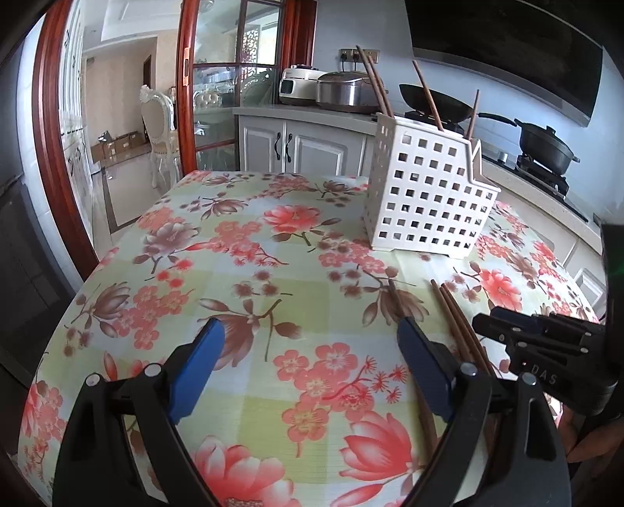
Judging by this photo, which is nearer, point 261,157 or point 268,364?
point 268,364

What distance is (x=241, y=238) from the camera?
276 mm

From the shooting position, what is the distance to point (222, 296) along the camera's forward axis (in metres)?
0.20

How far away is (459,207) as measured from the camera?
0.23m

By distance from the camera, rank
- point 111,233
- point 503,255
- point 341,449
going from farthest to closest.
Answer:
point 111,233 → point 503,255 → point 341,449

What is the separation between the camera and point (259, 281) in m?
0.22

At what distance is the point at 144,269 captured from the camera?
22.1cm

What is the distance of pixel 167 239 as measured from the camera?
26.4 cm

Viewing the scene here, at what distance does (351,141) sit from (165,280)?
735mm

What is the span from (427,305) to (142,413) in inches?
9.14

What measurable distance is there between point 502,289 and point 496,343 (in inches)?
3.94

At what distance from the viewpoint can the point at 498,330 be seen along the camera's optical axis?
5.56 inches

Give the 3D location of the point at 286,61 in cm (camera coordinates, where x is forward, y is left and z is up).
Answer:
(118.0, 16.3, 127.2)

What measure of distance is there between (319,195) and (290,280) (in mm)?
198

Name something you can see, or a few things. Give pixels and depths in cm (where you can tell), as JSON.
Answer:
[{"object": "wok", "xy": [450, 107], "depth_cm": 60.2}, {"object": "rice cooker", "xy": [343, 92], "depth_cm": 85.7}, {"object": "white perforated utensil holder", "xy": [425, 199], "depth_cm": 22.8}, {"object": "red-framed glass door", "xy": [187, 98]}, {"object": "black pot", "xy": [546, 148]}, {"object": "table", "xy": [218, 273], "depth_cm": 22.7}]

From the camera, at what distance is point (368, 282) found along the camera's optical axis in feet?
0.76

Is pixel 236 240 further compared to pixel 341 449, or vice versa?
pixel 236 240

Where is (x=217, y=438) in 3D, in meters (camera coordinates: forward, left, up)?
(0.111, 0.059, -0.115)
